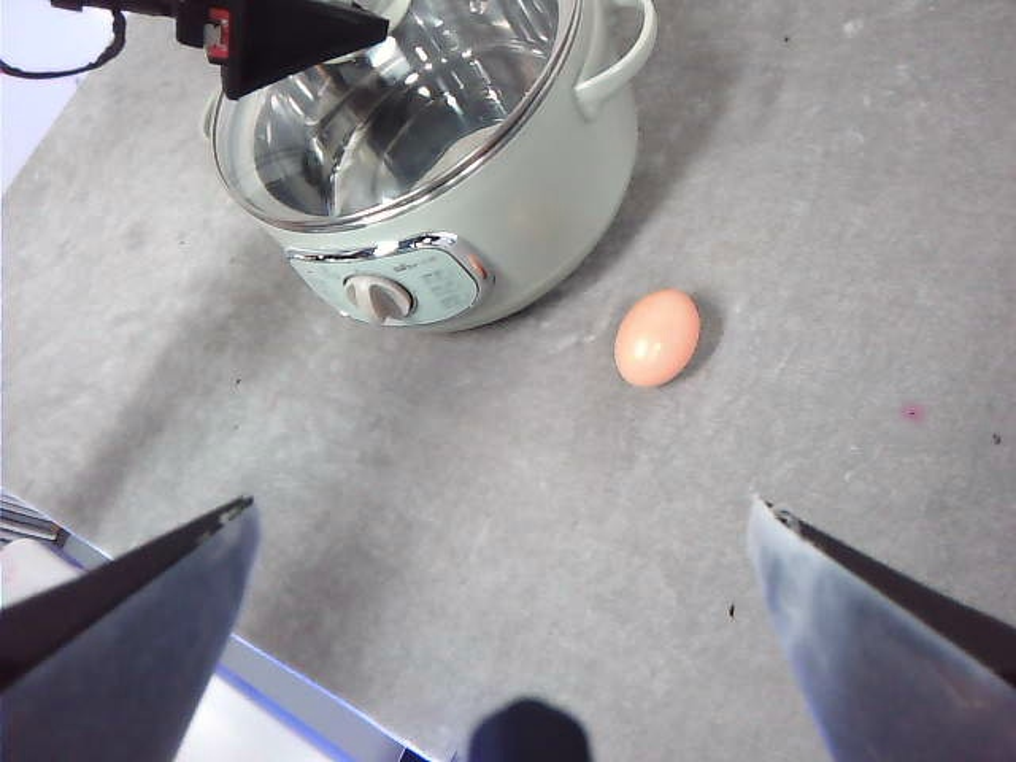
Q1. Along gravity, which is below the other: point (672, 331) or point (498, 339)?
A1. point (498, 339)

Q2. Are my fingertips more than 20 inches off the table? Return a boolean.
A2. false

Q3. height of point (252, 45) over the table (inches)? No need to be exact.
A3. 7

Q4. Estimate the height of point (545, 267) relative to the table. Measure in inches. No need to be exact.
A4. 2

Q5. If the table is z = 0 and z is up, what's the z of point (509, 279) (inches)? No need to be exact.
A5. 2

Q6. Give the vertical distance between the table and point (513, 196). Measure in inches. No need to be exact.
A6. 4

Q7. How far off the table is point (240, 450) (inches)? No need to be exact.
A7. 0

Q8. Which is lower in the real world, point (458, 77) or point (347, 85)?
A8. point (458, 77)

